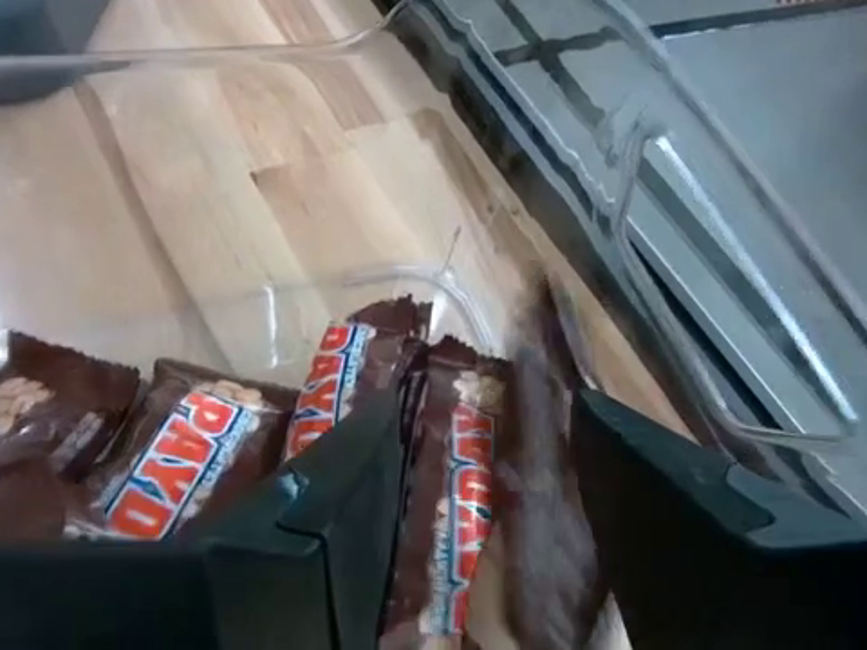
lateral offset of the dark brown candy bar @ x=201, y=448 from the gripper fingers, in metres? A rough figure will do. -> 0.07 metres to the left, more or less.
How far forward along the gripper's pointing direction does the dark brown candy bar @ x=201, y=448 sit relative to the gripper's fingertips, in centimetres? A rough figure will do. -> Roughly 3 centimetres.
